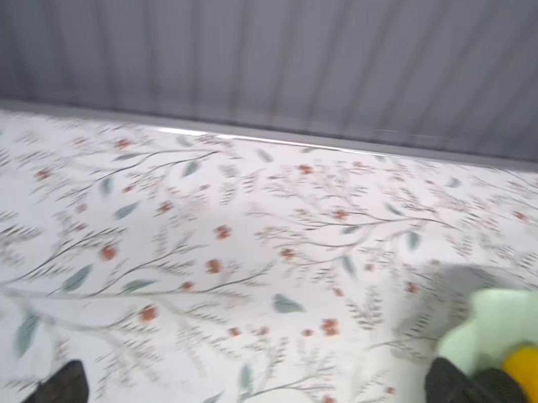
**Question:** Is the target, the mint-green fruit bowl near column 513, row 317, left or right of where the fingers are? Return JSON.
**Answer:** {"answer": "right"}

